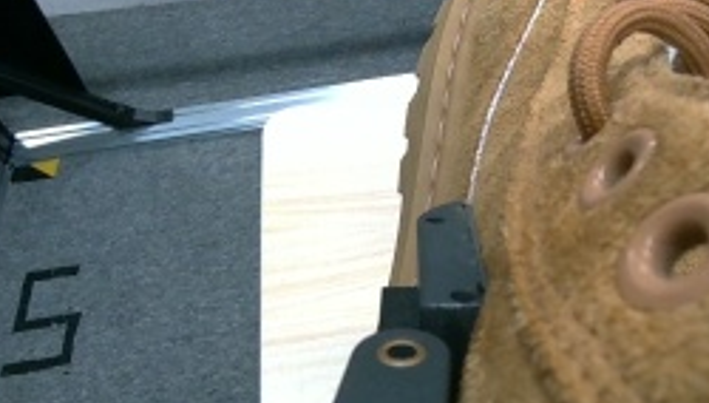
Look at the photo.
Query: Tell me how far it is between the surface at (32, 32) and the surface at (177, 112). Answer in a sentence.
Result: I'd say 0.30 m.
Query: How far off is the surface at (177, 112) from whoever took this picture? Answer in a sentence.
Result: That's 1.36 m.
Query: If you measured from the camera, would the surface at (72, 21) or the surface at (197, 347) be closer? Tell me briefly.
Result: The surface at (197, 347), I think.
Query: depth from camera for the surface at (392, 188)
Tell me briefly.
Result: About 0.43 m from the camera.
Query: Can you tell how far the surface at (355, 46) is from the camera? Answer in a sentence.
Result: The surface at (355, 46) sits about 1.44 m away.
